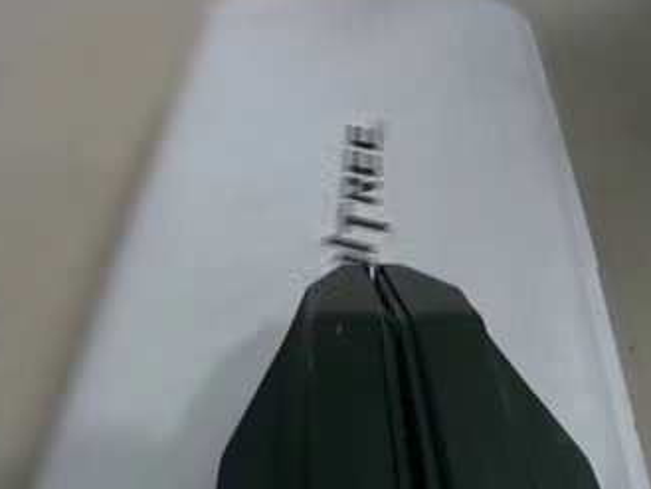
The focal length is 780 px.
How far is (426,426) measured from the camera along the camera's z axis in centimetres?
6.5

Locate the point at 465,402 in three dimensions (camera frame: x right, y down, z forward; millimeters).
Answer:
(12, 14, 67)

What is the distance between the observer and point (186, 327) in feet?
0.377

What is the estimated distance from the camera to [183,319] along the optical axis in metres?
0.116

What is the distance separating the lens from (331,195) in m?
0.127

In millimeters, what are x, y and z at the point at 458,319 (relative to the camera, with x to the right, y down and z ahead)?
(13, 7, 76)

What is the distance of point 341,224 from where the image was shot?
12.1cm

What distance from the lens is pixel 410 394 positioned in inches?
2.65

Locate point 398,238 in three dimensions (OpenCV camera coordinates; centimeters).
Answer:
(1.1, -0.1, 12.0)

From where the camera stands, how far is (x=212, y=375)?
4.21 inches

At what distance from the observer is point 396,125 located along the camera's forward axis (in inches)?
5.54

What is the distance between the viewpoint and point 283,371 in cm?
7.3
